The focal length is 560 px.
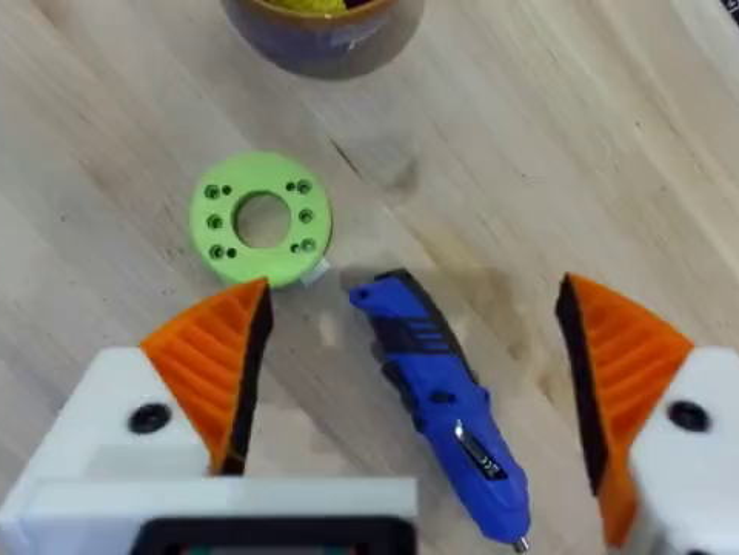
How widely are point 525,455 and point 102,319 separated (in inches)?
12.11

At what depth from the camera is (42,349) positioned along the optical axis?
37.0 cm

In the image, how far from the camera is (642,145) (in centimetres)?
42.2

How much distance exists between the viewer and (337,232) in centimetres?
39.3

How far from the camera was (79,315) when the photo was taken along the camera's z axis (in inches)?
14.67

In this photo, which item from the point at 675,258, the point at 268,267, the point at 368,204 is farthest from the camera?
the point at 675,258

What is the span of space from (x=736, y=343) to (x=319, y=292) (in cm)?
33.4

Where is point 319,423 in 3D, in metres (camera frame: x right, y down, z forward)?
(-0.034, 0.100, 0.393)

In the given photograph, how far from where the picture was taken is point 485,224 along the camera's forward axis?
0.41 metres

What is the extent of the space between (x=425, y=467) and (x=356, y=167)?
0.22 meters

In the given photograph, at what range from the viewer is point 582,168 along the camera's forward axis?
0.42 m

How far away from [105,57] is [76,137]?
0.06 meters

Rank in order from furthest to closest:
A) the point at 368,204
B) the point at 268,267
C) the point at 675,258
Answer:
the point at 675,258 > the point at 368,204 > the point at 268,267

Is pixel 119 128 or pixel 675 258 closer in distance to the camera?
pixel 119 128

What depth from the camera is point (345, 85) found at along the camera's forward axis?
0.39 m

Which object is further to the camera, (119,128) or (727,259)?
(727,259)

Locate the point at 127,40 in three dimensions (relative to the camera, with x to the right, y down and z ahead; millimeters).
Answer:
(-157, -154, 374)

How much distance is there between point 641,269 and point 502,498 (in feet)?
0.67

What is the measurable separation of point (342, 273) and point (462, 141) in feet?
0.42

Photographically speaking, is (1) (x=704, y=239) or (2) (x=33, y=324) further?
(1) (x=704, y=239)

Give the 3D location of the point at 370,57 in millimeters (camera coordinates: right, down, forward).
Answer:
(1, -155, 394)

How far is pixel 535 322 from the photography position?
1.352 feet

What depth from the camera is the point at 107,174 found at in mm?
373
